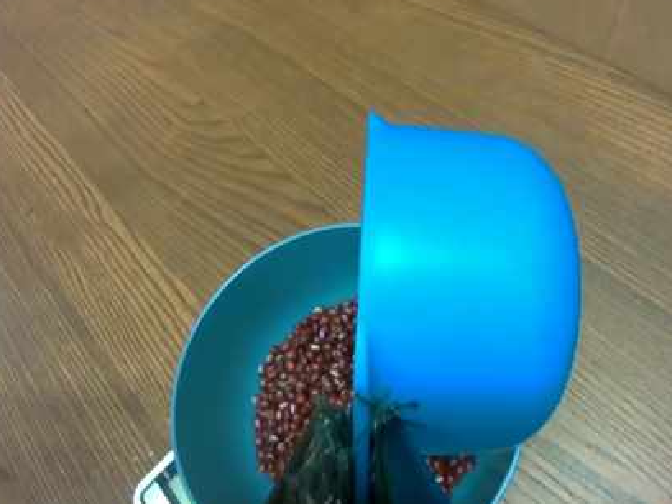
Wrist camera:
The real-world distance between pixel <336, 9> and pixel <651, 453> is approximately 467 millimetres.
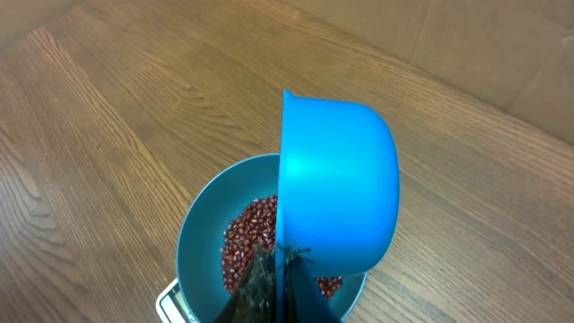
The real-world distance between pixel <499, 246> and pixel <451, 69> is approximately 241 millimetres.
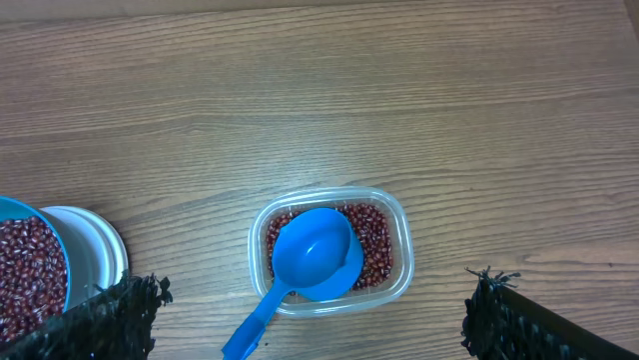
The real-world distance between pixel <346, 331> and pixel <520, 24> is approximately 492 millimetres.
